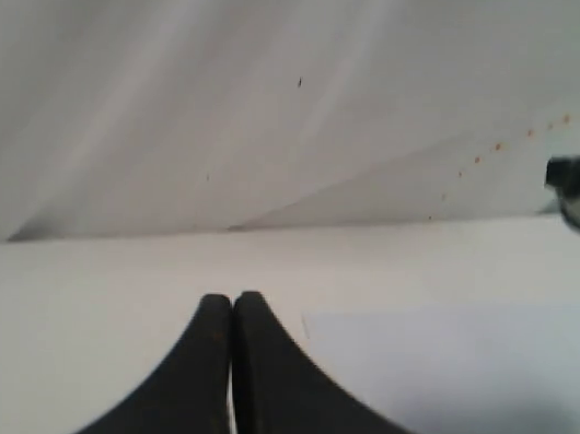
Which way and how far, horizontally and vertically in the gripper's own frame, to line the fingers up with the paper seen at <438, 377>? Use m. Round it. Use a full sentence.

Aligning the claw with the paper seen at <438, 377> in the end effector's frame takes 0.18 m right and 0.22 m down.

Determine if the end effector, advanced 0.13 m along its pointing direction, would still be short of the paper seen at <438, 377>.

Yes.

